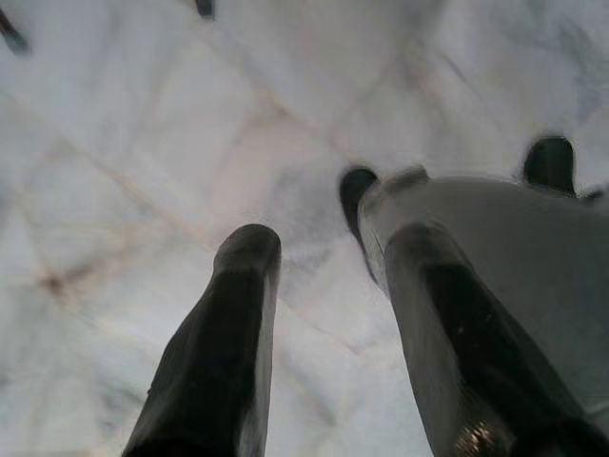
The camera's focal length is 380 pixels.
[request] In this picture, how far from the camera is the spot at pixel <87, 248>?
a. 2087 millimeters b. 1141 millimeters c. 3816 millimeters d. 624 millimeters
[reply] d
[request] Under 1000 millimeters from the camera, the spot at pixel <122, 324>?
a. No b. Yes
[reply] b
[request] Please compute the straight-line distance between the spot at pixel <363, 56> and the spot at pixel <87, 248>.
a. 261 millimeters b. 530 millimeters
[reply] b
